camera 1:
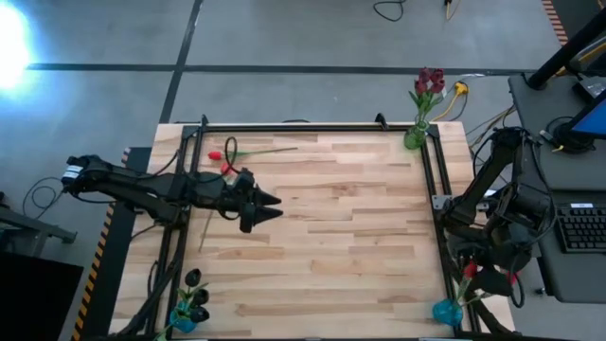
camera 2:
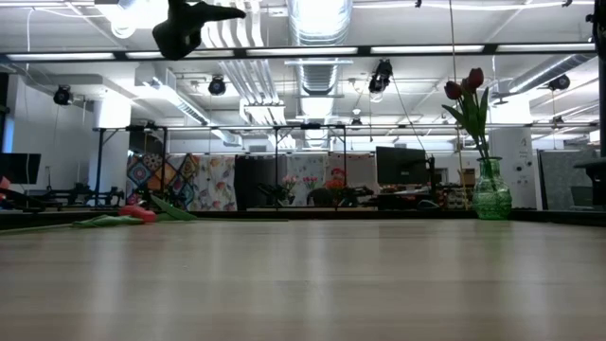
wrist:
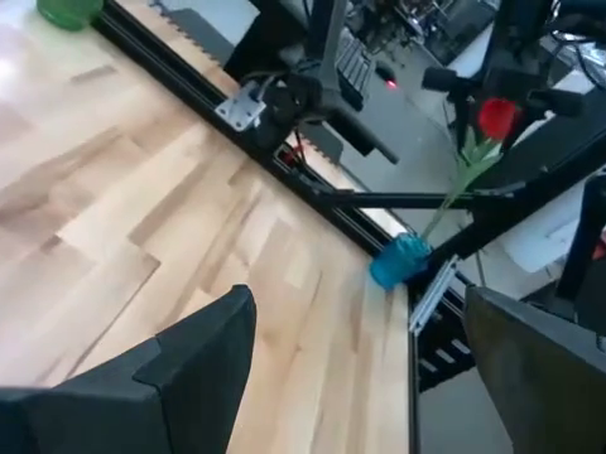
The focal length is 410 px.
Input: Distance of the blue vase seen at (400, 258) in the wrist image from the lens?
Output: approx. 26.1 inches
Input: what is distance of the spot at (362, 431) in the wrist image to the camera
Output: approx. 18.1 inches
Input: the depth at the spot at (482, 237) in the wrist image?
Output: approx. 25.7 inches
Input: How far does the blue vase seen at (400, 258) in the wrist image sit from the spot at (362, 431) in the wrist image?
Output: approx. 11.3 inches
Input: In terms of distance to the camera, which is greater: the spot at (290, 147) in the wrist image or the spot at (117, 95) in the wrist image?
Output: the spot at (290, 147) in the wrist image
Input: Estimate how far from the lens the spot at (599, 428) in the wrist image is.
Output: approx. 2.3 inches
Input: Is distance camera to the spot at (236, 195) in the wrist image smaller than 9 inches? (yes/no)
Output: no
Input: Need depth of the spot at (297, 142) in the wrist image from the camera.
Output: approx. 27.7 inches
